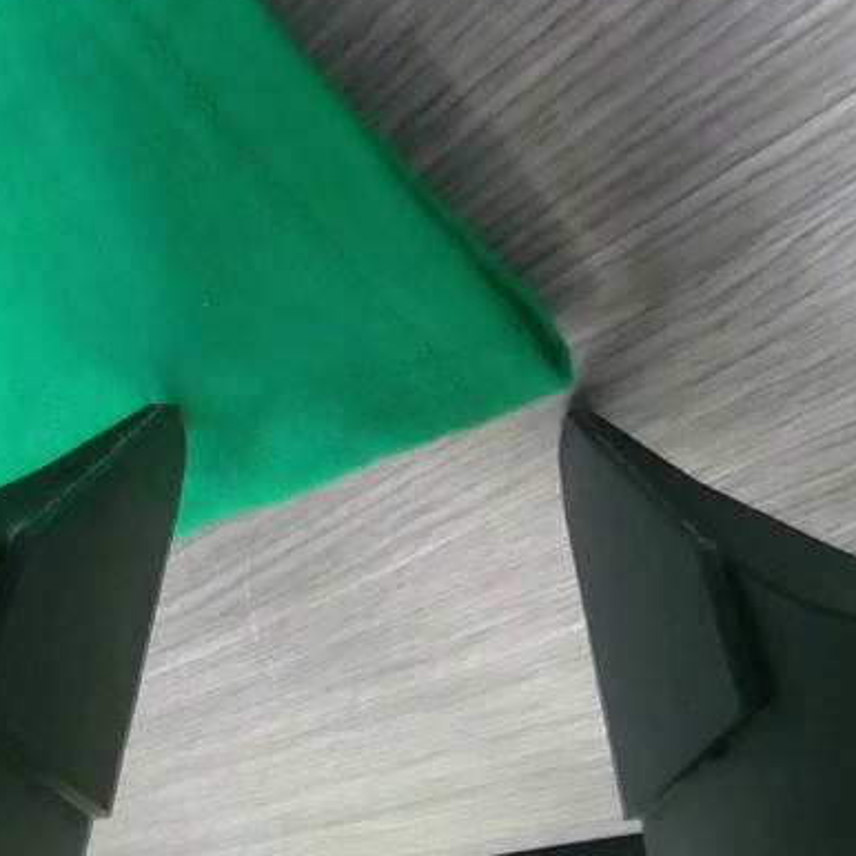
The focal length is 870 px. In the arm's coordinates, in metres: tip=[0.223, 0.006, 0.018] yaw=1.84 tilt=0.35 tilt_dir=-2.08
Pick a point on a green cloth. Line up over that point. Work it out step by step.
Green cloth: at (16, 185)
Going straight down, the gripper lands at: (374, 406)
Gap right in the image ≈ -0.060 m
Gap up in the image ≈ 0.036 m
Image right, in the arm's axes = (cos(yaw), sin(yaw)) = (cos(1.84), sin(1.84)) = (-0.266, 0.964)
Image up, in the arm's axes = (-sin(yaw), cos(yaw)) = (-0.964, -0.266)
Move = gap right × image right + gap up × image up = -0.060 × (-0.266, 0.964) + 0.036 × (-0.964, -0.266) = (-0.019, -0.067) m
Target = tip + move = (0.223, 0.006) + (-0.019, -0.067) = (0.204, -0.061) m
Distance to move = √((-0.019)² + (-0.067)²) = 0.070 m
Lined up to begin with (within 0.02 m)? 0.070 ≥ 0.02, so no
